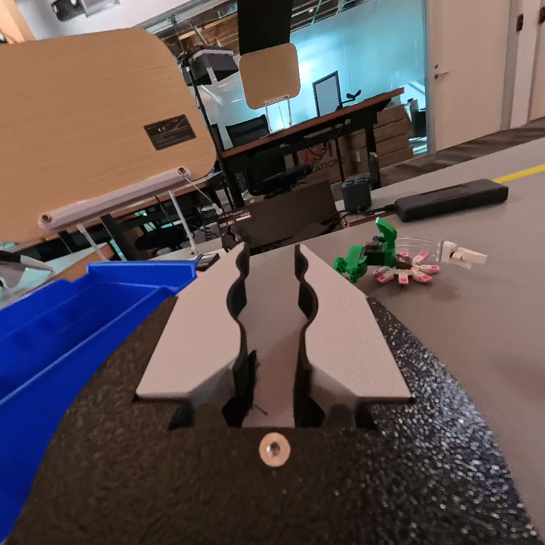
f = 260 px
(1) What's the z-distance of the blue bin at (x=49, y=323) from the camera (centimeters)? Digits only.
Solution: 28.3
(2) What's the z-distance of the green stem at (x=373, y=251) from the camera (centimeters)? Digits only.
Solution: 26.7
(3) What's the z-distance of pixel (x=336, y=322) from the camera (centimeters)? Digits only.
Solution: 8.4
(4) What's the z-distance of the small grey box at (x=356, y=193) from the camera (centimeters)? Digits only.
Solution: 46.0
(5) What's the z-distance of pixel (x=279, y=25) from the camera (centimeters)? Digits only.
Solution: 123.4
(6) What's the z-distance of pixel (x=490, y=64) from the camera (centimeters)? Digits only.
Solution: 317.2
